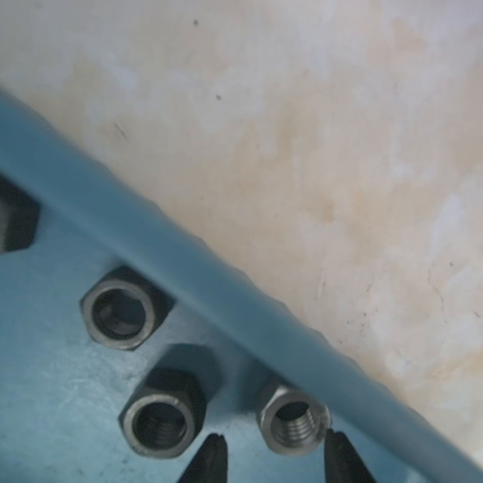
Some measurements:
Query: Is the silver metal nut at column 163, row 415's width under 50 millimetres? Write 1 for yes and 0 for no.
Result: 1
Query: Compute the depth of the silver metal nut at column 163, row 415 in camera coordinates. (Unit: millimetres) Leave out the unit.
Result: 101
